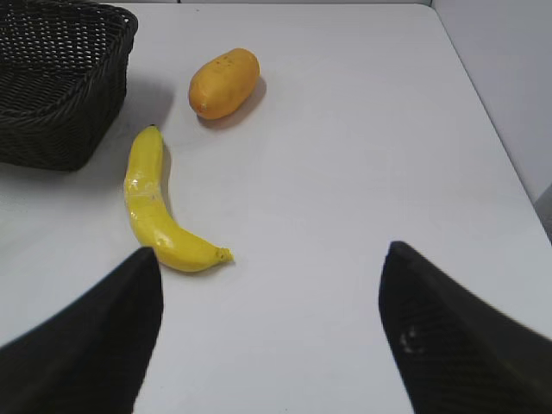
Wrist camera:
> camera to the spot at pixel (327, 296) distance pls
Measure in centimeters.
~36.4 cm
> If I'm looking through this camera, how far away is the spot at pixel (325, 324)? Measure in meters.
~0.349 m
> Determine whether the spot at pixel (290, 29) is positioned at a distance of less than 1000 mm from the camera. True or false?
true
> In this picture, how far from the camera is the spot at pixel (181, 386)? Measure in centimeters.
~32.5 cm
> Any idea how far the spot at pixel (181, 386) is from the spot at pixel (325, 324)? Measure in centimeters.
~12.2 cm
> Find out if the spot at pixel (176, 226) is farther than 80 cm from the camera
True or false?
false
